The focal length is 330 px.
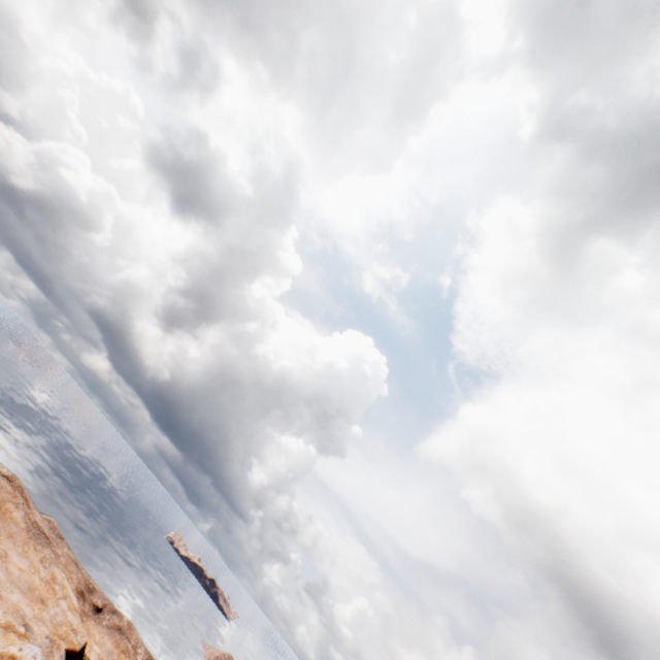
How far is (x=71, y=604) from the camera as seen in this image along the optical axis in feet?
91.3

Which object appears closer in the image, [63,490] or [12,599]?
[12,599]

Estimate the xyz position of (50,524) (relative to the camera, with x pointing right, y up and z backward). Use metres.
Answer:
(-28.50, -19.79, -33.59)

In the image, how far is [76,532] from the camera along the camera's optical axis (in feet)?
227

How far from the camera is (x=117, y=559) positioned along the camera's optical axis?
78.7 m

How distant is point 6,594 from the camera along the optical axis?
21188 millimetres

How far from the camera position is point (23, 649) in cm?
1788

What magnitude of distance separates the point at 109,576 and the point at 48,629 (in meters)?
60.1

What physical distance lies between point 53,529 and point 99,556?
51.2 meters

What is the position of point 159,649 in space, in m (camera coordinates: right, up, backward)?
(-33.52, -62.69, -64.81)

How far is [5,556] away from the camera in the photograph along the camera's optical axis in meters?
23.5

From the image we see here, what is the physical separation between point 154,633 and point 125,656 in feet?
152

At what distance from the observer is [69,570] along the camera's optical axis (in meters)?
32.0

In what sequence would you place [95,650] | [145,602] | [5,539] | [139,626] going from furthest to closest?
[145,602], [139,626], [95,650], [5,539]

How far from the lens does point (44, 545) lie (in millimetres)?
29297

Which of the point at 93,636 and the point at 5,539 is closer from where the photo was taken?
the point at 5,539

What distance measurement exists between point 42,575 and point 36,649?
1070cm

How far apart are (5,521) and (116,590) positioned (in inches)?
2296

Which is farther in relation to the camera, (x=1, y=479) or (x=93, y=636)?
(x=93, y=636)

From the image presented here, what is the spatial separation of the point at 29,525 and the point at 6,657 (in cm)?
1412

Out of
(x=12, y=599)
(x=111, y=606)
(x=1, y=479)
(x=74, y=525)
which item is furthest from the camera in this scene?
(x=74, y=525)

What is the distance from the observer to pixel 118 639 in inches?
1374

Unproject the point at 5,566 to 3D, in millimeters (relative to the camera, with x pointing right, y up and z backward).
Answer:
(-22267, -16249, -22656)
